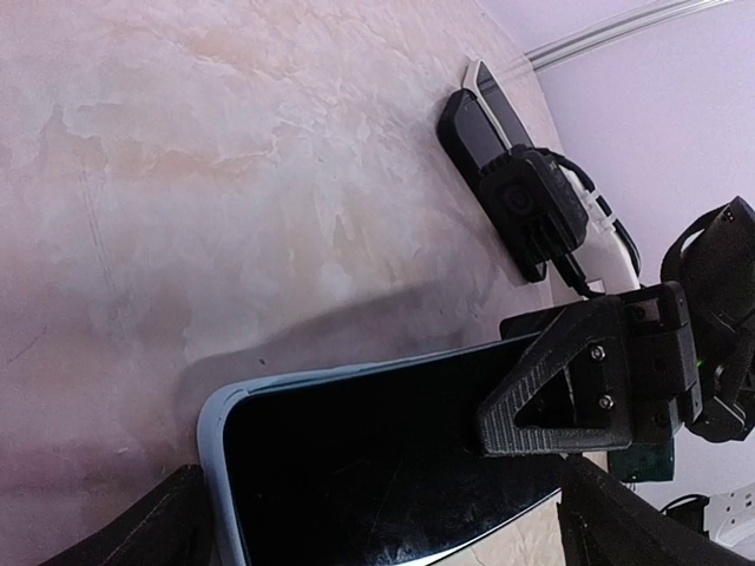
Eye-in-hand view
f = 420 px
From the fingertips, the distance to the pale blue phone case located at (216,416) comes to 46 millimetres.
